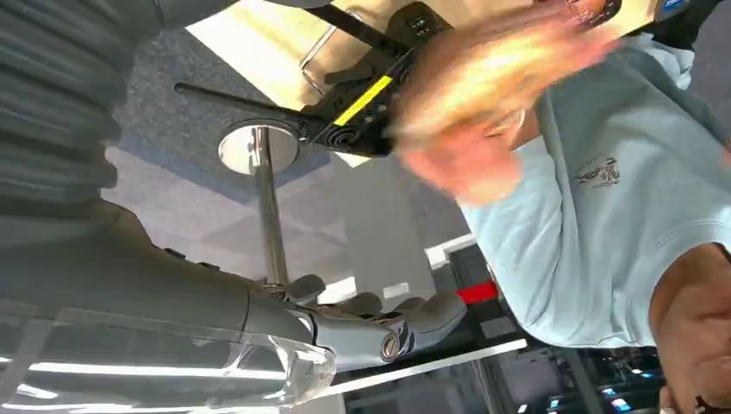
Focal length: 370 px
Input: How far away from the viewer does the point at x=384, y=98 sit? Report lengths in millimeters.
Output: approx. 370 millimeters
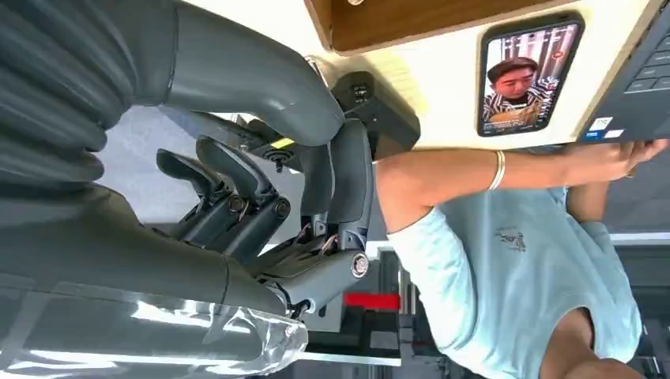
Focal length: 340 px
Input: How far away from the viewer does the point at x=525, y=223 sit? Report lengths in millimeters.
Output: approx. 591 millimeters
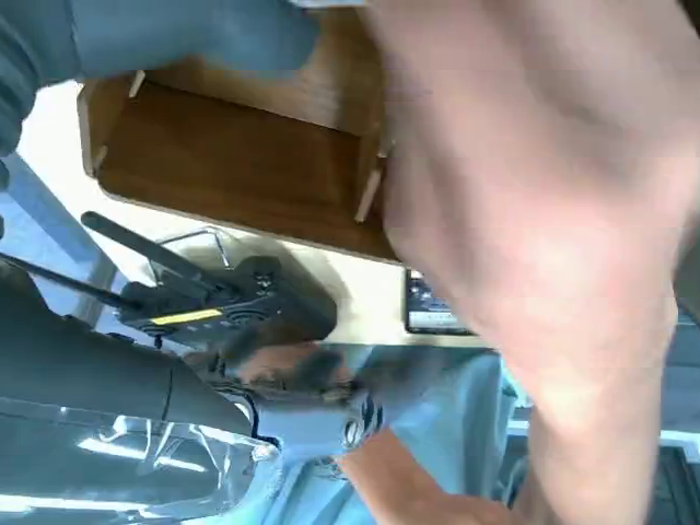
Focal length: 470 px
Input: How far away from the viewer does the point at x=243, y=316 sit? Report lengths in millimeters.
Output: approx. 412 millimeters
